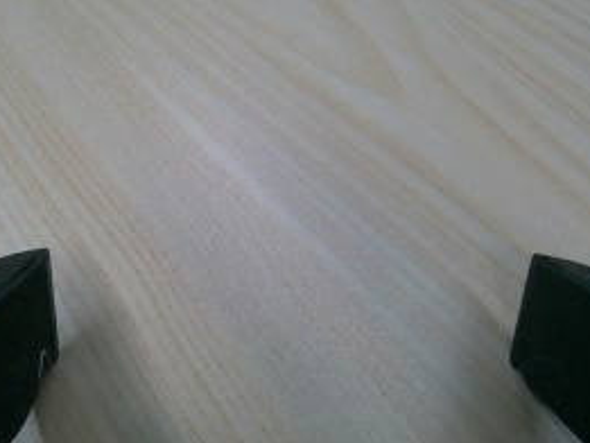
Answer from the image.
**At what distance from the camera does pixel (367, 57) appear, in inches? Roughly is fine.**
6 inches

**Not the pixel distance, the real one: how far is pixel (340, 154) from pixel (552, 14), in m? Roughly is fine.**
0.08 metres

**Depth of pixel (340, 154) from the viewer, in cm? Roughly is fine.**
12 centimetres

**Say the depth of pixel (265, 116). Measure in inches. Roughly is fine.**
5 inches

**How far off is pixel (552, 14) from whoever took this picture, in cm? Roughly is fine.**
16 centimetres

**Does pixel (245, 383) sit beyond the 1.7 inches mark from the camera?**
Yes

